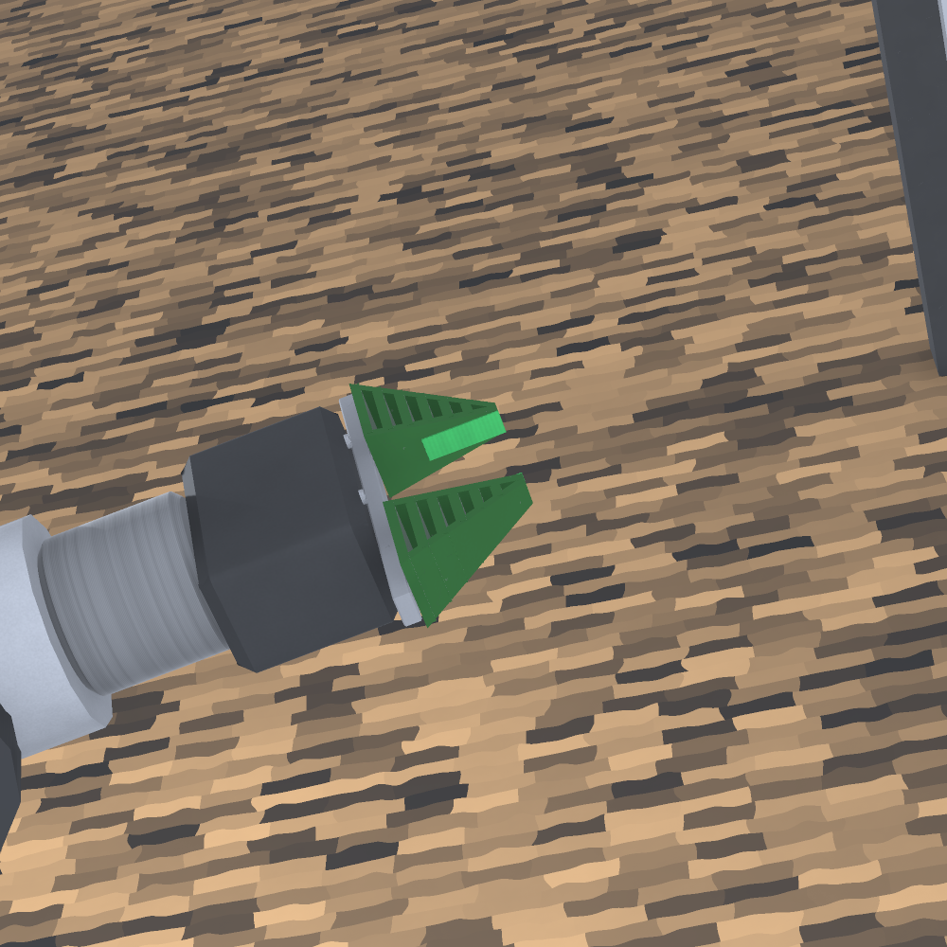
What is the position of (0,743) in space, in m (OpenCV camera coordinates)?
(-0.148, 0.085, 0.720)

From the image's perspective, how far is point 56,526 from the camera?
2853mm

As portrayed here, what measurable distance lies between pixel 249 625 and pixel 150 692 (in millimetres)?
1820

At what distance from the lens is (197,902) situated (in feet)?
7.294

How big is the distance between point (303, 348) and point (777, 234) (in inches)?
25.33

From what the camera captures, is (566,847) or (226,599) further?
(566,847)

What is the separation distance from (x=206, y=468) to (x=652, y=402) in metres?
1.993

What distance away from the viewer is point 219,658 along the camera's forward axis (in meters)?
2.540

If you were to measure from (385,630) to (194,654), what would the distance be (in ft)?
5.763

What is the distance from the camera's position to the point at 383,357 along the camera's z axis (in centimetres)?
298.8

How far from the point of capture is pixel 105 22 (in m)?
4.250

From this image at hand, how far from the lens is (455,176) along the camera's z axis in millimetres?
3364

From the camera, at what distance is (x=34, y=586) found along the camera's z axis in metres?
0.735

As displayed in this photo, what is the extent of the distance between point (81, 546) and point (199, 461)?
0.176 ft

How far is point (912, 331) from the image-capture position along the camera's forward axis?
272.3 centimetres

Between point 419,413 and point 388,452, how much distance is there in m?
0.024

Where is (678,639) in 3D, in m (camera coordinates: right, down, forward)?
(0.211, 0.171, 2.365)

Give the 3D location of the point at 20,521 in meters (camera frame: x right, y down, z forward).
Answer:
(-0.149, 0.016, 0.753)

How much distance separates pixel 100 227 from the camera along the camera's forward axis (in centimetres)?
352.8

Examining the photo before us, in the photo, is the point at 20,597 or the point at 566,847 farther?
the point at 566,847
